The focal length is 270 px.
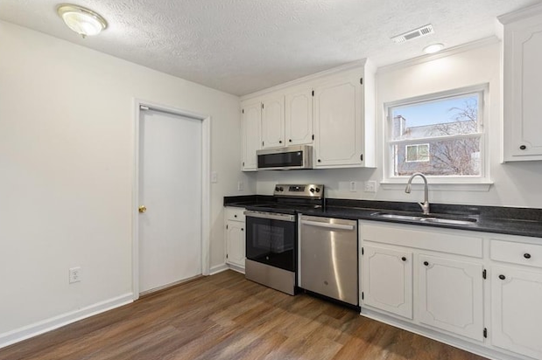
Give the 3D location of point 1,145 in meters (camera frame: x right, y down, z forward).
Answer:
(-1.98, -0.25, 1.98)

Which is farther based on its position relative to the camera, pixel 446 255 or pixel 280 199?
pixel 280 199

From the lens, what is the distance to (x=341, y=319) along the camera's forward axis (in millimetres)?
2297

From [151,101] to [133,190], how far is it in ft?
3.16

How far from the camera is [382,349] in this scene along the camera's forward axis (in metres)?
1.88

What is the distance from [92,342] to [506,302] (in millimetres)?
2886

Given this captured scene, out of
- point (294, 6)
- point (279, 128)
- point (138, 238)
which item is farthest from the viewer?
point (279, 128)

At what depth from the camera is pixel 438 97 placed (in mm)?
2556

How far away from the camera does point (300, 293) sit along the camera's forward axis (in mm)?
2815

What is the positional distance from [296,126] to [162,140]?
1545mm

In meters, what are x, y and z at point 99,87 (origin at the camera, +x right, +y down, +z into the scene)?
(-1.58, -0.85, 2.48)

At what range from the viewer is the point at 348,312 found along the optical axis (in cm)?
242

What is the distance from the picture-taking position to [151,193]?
291 cm

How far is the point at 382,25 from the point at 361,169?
1.44m

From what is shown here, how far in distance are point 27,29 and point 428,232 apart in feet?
11.3

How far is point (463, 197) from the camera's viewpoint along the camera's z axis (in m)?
2.38

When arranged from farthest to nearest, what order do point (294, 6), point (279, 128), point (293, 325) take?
point (279, 128) > point (293, 325) > point (294, 6)

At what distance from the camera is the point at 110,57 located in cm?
255

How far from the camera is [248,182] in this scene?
3937 mm

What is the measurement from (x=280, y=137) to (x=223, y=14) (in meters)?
1.64

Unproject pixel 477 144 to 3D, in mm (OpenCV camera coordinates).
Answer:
(1854, -318, 2395)

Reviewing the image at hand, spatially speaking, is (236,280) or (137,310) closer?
(137,310)
